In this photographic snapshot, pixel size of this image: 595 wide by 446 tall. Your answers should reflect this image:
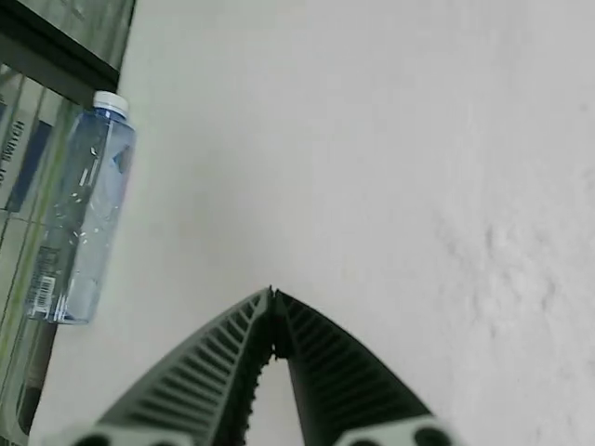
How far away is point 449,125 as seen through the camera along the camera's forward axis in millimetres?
336

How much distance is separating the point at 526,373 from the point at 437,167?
0.522ft

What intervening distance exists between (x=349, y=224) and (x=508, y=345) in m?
0.145

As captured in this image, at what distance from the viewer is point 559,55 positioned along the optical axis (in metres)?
0.317

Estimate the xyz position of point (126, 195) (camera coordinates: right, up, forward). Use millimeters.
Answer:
(-183, 29, 449)

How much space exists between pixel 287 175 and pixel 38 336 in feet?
1.080

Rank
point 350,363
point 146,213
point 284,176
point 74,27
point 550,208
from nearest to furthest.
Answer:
1. point 350,363
2. point 550,208
3. point 284,176
4. point 146,213
5. point 74,27

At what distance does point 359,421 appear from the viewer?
0.275 ft

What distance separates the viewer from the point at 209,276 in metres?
0.390

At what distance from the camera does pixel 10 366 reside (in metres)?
0.488

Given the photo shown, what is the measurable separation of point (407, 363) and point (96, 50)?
478 mm

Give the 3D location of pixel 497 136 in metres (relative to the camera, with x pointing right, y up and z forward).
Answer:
(0.152, 0.066, 0.322)

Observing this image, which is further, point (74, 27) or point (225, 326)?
point (74, 27)

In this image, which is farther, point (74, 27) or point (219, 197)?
point (74, 27)

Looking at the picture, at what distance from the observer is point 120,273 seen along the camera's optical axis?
16.96 inches

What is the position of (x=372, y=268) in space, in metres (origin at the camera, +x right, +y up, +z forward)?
(0.059, -0.037, 0.336)

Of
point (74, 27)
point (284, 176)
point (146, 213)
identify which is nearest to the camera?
point (284, 176)

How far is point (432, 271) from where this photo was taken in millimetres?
319

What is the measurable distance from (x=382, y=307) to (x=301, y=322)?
225 millimetres

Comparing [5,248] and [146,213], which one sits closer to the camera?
[146,213]

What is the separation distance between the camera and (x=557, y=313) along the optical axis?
0.284 m

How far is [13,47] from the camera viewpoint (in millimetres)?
399

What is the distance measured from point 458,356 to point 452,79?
21.6 centimetres
